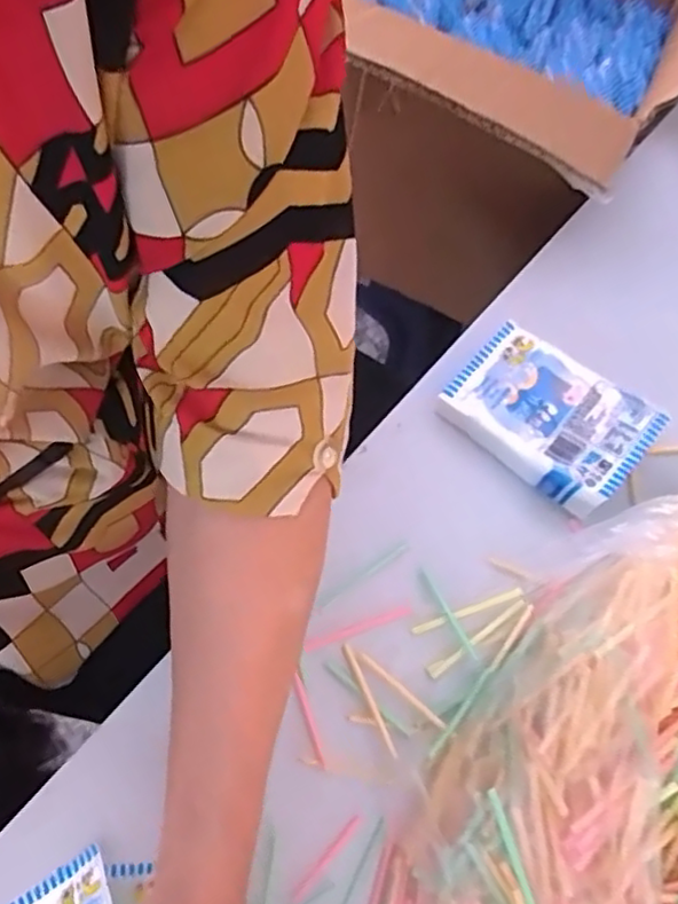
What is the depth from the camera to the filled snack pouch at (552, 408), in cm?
39.4
